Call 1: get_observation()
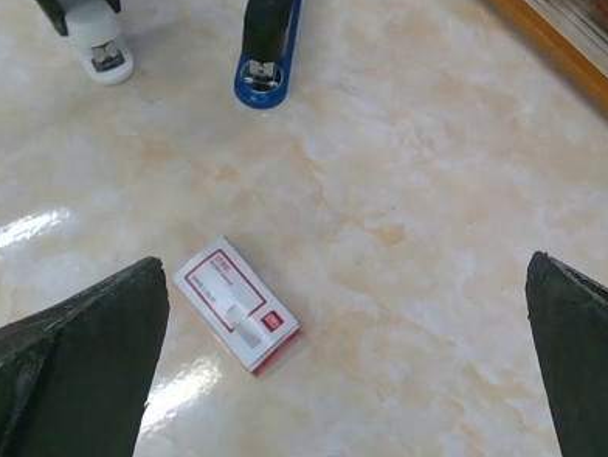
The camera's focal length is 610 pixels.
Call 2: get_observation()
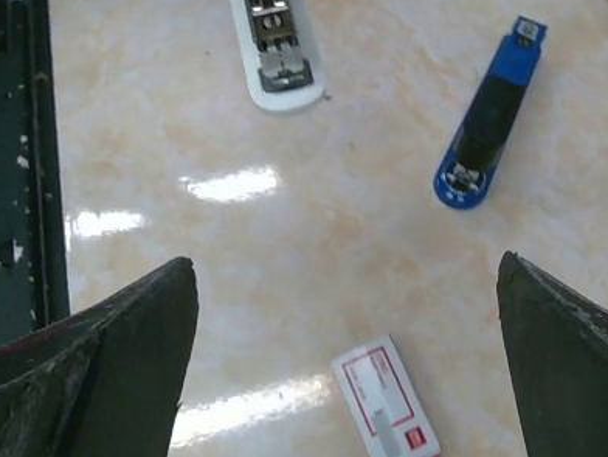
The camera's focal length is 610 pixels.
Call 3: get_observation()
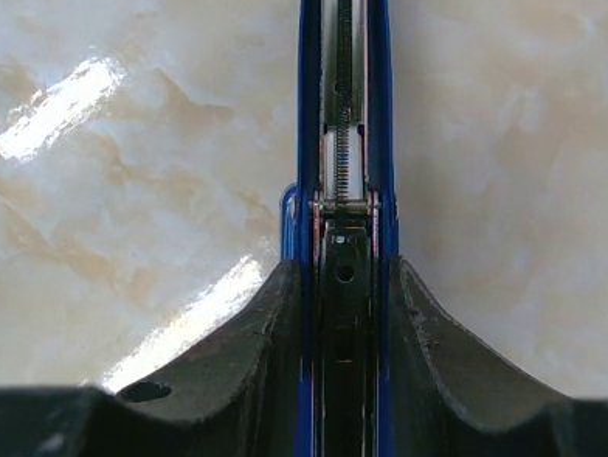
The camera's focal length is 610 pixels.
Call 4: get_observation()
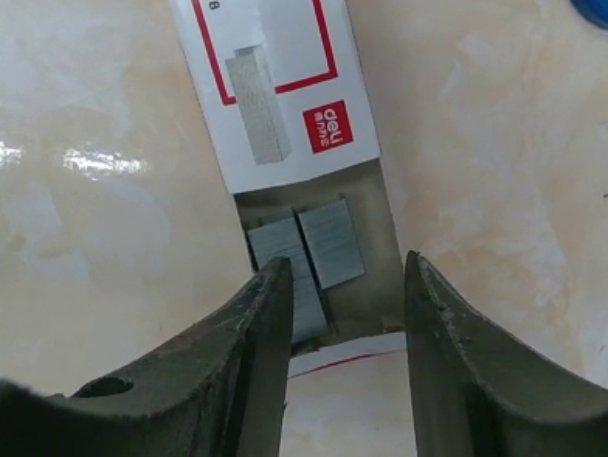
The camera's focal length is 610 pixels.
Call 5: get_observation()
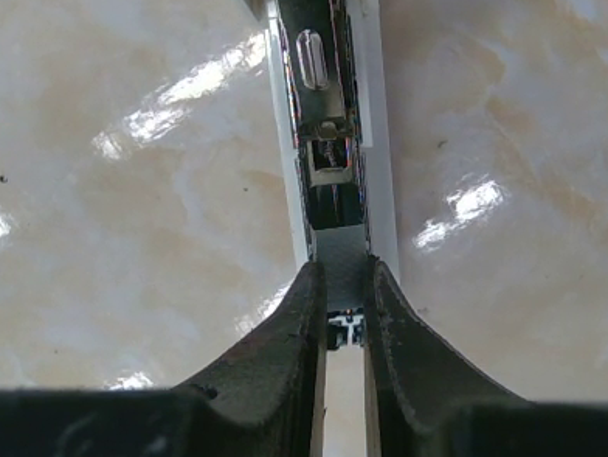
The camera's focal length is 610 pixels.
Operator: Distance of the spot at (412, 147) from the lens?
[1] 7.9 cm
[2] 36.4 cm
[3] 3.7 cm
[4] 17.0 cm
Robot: [4] 17.0 cm
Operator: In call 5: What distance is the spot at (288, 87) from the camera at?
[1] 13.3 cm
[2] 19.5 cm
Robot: [1] 13.3 cm
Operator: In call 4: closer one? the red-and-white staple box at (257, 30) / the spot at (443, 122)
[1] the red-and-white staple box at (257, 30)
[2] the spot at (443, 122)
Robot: [1] the red-and-white staple box at (257, 30)
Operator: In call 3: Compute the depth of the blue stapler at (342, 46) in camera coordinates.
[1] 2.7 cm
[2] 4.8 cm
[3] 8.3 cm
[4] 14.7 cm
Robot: [4] 14.7 cm
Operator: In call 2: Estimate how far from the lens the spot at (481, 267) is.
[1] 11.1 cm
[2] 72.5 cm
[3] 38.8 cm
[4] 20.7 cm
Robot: [3] 38.8 cm
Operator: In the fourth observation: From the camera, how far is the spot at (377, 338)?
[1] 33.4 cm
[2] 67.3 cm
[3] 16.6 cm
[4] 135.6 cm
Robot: [3] 16.6 cm
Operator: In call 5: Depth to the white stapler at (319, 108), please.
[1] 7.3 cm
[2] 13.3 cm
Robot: [2] 13.3 cm
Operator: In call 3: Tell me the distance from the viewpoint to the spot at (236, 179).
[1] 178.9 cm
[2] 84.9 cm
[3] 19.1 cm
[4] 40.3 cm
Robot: [3] 19.1 cm
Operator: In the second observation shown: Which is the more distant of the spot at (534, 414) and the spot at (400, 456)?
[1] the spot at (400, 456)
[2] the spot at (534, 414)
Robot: [1] the spot at (400, 456)
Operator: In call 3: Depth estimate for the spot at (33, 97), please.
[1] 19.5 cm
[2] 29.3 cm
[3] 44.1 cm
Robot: [1] 19.5 cm
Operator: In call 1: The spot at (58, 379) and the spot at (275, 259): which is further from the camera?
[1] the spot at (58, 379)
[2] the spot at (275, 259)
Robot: [2] the spot at (275, 259)
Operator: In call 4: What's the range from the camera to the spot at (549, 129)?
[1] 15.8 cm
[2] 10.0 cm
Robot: [1] 15.8 cm
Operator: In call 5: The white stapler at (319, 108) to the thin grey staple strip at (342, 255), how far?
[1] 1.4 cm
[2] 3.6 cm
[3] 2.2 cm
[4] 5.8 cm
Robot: [2] 3.6 cm
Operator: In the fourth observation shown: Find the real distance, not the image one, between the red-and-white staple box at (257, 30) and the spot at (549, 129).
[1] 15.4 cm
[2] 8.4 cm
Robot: [2] 8.4 cm
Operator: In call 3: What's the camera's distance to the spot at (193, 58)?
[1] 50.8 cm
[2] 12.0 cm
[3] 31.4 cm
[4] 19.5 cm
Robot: [4] 19.5 cm
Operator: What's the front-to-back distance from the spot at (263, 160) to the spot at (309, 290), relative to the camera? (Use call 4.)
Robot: 2.1 cm
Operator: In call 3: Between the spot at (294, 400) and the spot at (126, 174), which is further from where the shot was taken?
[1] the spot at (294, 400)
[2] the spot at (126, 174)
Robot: [2] the spot at (126, 174)
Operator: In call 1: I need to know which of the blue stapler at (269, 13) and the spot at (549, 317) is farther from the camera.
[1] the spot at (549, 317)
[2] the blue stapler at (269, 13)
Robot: [2] the blue stapler at (269, 13)
